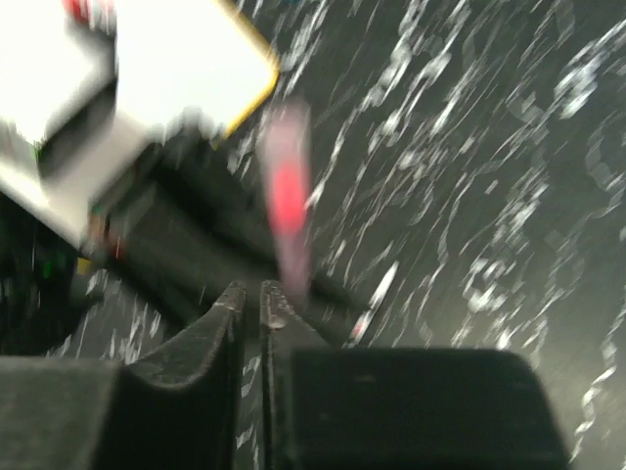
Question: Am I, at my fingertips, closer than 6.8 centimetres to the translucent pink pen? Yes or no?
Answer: Yes.

